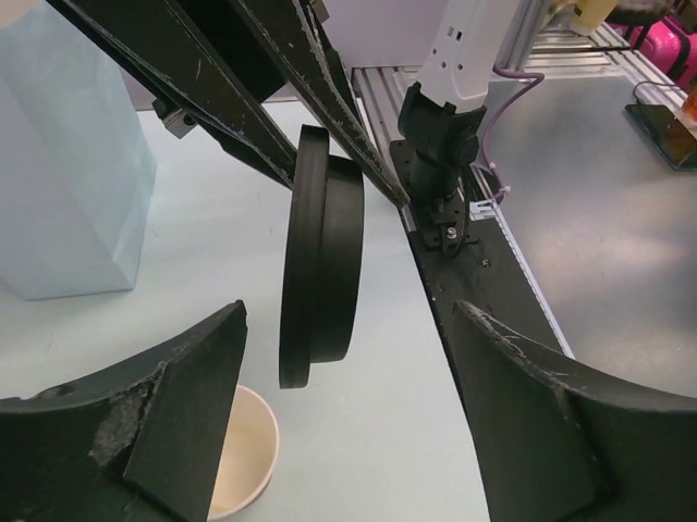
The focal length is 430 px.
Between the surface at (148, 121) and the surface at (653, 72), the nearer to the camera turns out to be the surface at (148, 121).
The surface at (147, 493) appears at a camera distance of 7.8 centimetres.
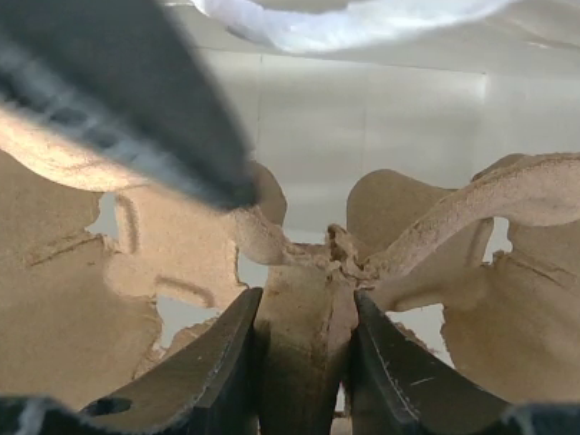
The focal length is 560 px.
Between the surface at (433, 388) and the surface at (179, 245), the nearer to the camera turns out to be the surface at (433, 388).
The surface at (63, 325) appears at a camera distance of 16.1 centimetres.
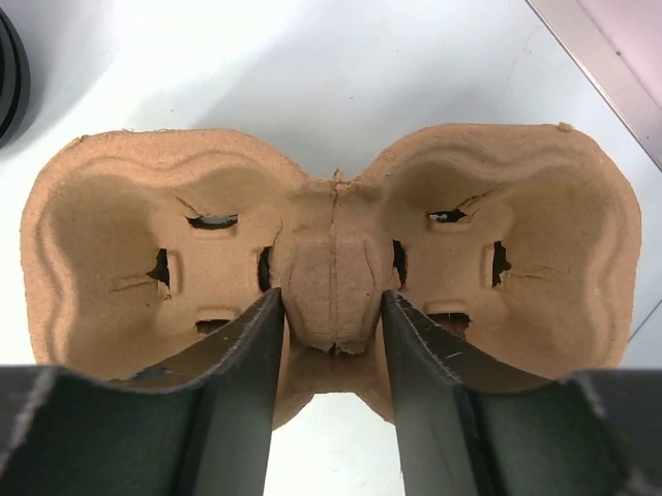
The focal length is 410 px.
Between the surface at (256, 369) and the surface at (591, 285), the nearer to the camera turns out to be the surface at (256, 369).
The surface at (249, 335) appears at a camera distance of 9.7 centimetres.
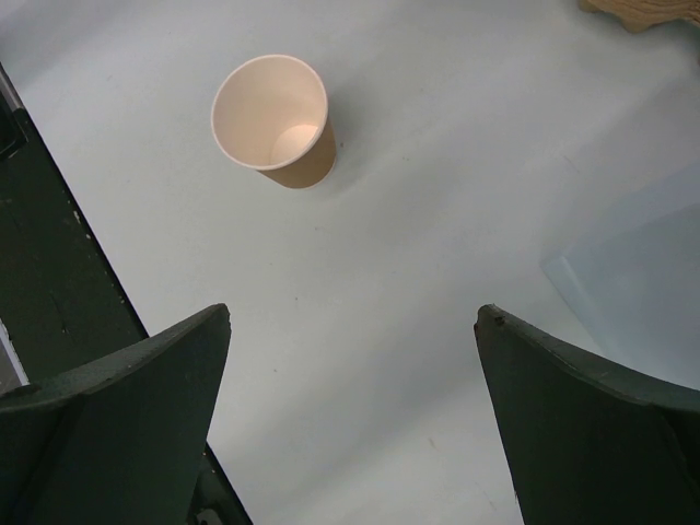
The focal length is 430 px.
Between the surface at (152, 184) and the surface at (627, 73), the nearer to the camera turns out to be the surface at (627, 73).
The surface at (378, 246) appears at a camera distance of 37.1 centimetres.
